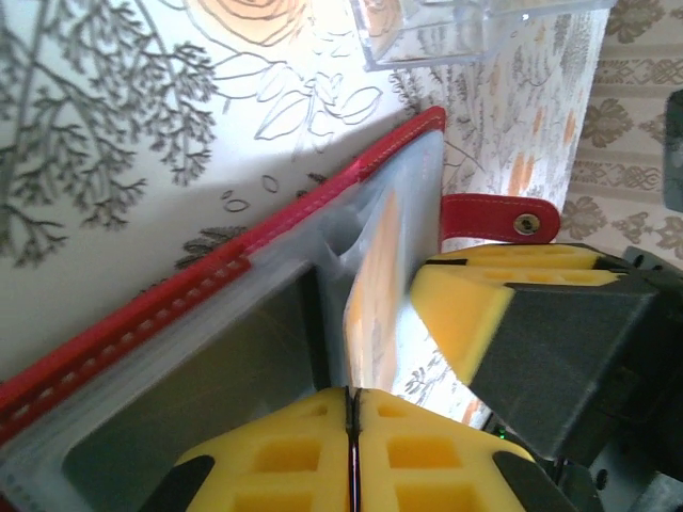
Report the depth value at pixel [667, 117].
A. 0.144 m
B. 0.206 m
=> A
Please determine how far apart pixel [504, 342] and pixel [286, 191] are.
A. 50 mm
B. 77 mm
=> B
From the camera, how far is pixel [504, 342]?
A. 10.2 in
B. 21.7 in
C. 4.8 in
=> C
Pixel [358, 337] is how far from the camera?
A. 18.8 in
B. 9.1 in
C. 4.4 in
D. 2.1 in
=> C
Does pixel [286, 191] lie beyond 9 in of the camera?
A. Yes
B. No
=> B
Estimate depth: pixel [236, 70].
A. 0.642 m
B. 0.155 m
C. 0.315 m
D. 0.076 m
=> D
